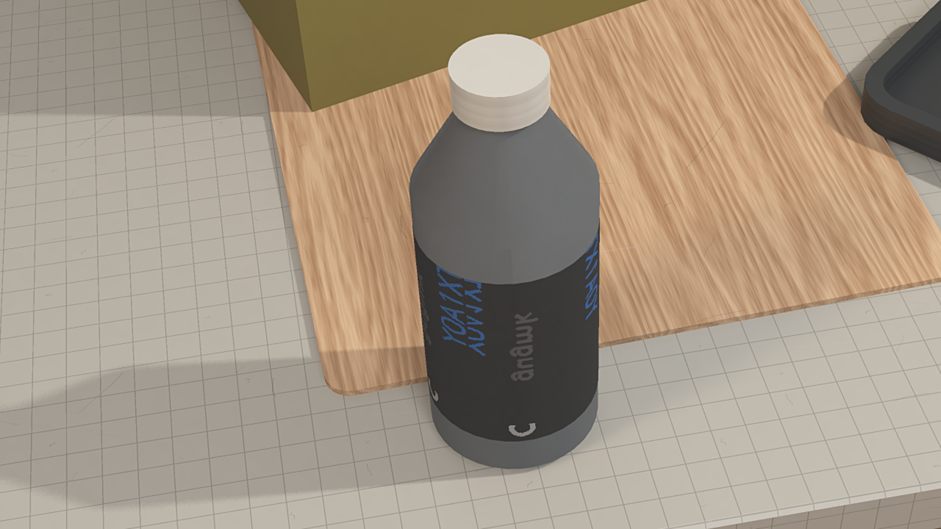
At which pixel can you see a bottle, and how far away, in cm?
[508, 262], 50.7 cm

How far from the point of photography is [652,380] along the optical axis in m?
0.606

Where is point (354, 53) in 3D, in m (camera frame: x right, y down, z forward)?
(-0.049, -0.090, 0.711)

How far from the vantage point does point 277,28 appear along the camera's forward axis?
28.62 inches

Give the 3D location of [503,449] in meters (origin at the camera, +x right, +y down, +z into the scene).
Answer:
(0.011, 0.063, 0.570)

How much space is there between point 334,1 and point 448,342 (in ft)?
0.667

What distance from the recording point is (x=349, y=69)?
0.715m

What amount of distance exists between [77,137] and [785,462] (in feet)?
1.103

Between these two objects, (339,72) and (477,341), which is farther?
(339,72)

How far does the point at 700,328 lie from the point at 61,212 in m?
0.265

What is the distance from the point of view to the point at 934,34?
28.46 inches

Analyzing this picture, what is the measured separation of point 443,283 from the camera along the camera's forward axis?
524 millimetres

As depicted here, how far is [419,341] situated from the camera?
0.622 meters

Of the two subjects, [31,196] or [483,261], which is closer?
[483,261]

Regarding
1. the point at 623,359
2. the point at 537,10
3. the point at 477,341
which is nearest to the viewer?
the point at 477,341

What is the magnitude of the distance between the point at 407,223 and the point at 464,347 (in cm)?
13.8

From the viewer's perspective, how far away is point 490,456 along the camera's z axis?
57.4 cm

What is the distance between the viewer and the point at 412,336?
0.624 meters
